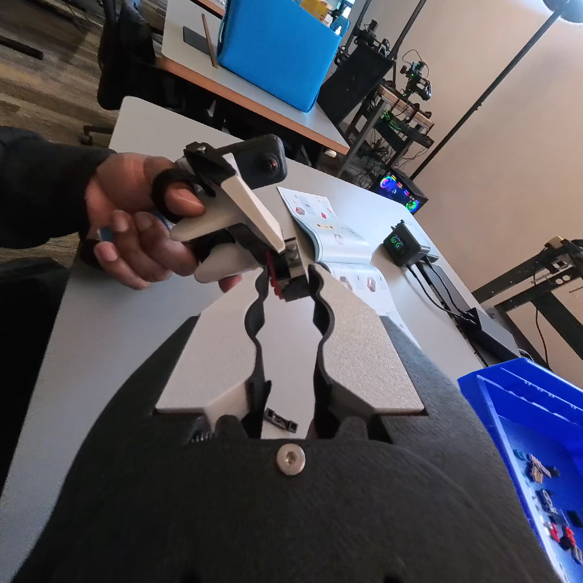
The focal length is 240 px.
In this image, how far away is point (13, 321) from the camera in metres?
0.211

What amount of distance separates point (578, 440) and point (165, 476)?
62.0cm

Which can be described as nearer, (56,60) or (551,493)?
(551,493)

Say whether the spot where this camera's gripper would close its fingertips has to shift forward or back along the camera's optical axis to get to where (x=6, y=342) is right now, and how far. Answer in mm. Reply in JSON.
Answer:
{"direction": "forward", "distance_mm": 36}

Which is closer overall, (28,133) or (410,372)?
(410,372)

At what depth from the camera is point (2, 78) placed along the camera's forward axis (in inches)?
56.20

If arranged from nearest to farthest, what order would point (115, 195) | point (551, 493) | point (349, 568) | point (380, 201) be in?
1. point (349, 568)
2. point (115, 195)
3. point (551, 493)
4. point (380, 201)

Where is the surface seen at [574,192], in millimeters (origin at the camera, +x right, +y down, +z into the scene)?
(2173, -763, 1881)

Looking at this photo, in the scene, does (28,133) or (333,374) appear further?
(28,133)

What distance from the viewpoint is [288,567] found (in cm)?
3.8

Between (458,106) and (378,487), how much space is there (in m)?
3.716

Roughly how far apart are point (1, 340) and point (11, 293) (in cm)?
9.3

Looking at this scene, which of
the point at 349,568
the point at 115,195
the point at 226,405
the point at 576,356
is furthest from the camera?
the point at 576,356

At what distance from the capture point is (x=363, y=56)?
4.166ft

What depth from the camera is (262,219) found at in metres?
0.144

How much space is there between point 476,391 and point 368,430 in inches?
12.76

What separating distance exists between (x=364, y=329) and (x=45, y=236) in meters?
0.281

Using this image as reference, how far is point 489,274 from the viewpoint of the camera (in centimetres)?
231.6

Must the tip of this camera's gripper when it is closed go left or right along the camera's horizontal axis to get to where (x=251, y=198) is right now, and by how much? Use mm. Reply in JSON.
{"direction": "left", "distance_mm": 23}

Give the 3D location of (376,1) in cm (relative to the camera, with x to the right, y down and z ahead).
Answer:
(125.0, -429.5, 361.7)

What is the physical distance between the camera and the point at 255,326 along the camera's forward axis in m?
0.104

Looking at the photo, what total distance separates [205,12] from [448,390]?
7.315 feet

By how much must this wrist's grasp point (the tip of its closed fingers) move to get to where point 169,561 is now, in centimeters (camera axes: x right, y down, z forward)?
(-1.8, 5.7, -11.5)

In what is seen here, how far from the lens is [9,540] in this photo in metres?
0.124

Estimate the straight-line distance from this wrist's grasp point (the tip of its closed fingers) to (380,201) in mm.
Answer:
664

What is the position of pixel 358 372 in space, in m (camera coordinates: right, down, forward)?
(0.020, 0.024, 0.074)

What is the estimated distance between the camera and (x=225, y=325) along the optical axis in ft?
0.295
